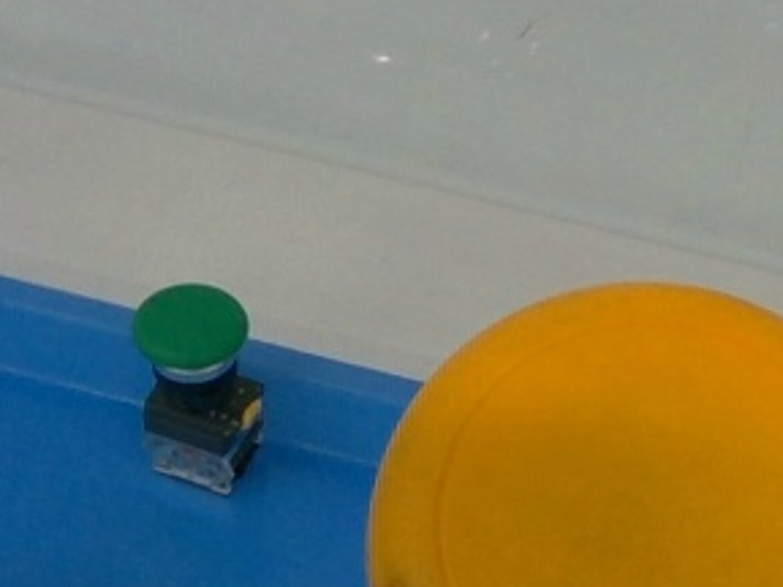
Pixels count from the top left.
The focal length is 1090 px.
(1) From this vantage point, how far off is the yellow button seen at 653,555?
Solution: Maybe 7.0 cm.
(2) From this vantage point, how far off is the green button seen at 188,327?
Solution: Maybe 35.6 cm.
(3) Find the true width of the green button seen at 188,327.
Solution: It's about 3.7 cm across.
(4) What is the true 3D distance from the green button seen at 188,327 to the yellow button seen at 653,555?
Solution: They're about 31.0 cm apart.
